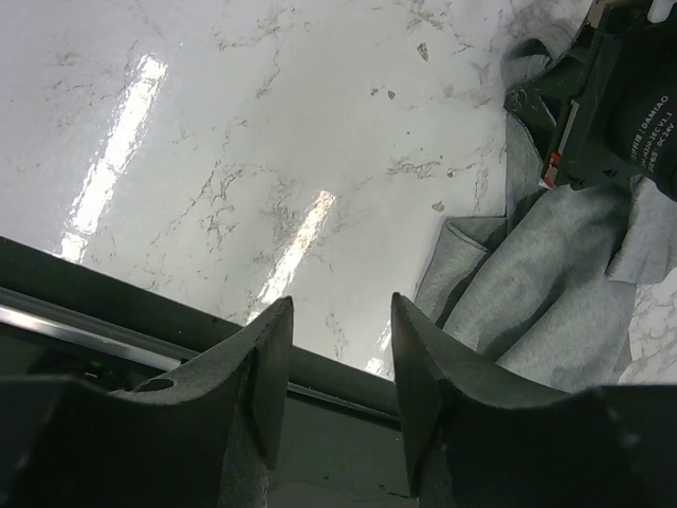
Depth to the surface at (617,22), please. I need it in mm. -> 162
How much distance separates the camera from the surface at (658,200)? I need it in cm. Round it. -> 31
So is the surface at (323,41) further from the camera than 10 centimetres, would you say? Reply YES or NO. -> YES
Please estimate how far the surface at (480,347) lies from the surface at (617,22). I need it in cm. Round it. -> 23
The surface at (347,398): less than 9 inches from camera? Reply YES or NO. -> NO
